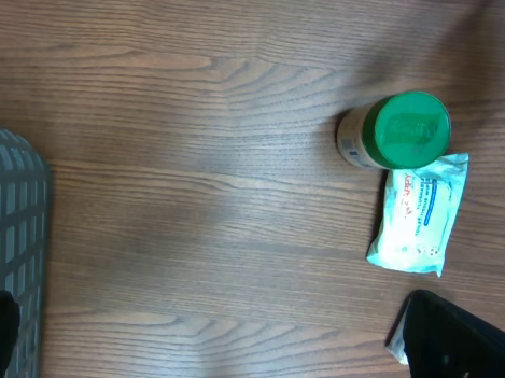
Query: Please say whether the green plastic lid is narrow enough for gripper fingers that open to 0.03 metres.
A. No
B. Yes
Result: A
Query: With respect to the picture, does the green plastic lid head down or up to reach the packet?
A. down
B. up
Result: A
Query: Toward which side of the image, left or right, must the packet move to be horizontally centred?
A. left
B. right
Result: A
